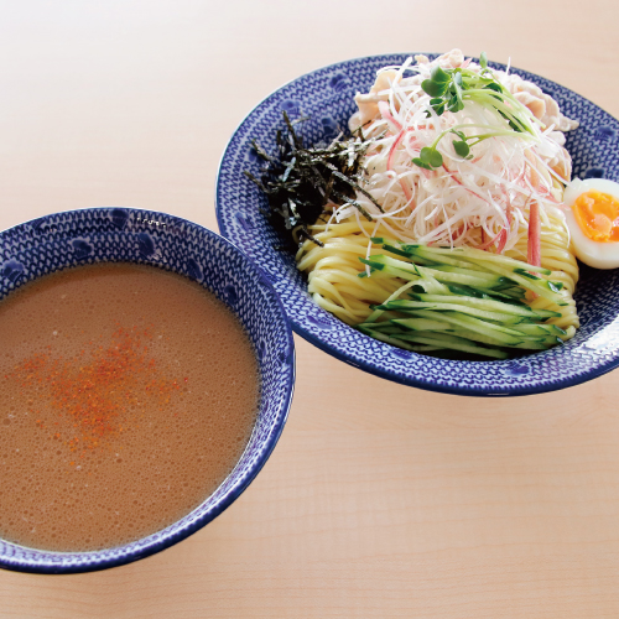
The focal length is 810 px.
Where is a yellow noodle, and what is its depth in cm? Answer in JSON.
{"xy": [381, 286], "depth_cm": 40.3}
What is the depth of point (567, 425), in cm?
36.4
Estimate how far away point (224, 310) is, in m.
0.32
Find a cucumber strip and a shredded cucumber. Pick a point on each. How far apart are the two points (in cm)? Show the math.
Cucumber strip: pixel (488, 305), depth ≈ 38.2 cm
Shredded cucumber: pixel (462, 302), depth ≈ 38.2 cm
Difference across the image ≈ 1.2 cm
Depth difference = 38.2 - 38.2 = 0.0 cm
Total distance = √(difference across the image² + depth difference²) = √(1.2² + 0.0²) = 1.2 cm
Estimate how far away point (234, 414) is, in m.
0.29
